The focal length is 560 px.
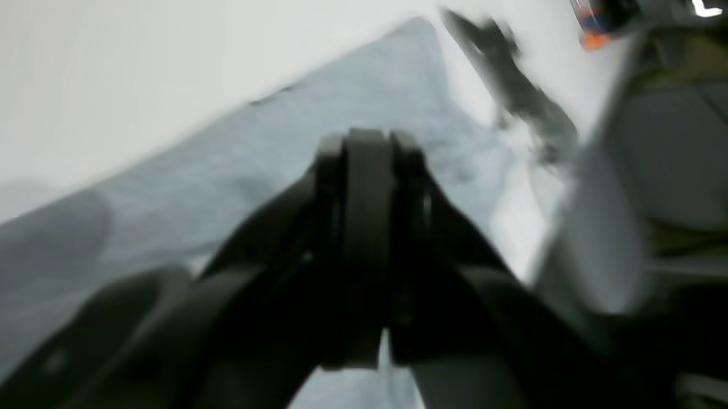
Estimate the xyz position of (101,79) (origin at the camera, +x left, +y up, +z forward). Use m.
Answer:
(0.109, 0.052, 0.230)

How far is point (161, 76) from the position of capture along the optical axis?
0.828 feet

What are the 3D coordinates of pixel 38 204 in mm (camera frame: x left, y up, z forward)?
(119, 0, 203)

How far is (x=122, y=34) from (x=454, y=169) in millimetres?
250

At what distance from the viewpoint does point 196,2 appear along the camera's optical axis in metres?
0.277

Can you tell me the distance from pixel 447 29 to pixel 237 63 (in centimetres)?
23.4

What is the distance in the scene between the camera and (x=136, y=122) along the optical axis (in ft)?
0.780

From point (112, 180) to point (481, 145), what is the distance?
30.6 centimetres

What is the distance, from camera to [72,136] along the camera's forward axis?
0.216 m

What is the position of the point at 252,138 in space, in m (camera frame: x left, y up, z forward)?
(0.057, 0.033, 0.283)

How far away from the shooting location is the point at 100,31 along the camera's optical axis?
0.772 feet

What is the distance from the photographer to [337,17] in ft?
1.175

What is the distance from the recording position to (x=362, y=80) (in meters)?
0.360

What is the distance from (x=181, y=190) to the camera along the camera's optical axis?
246mm

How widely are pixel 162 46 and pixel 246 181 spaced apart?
0.074 m

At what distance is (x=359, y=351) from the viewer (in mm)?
100

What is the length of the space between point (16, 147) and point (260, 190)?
109 millimetres
